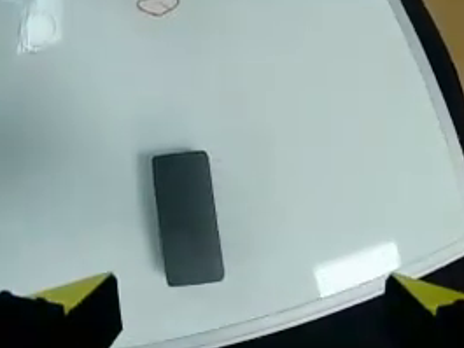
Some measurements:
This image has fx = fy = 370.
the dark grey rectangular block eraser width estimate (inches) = 2
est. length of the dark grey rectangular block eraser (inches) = 4
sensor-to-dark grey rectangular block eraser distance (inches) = 12
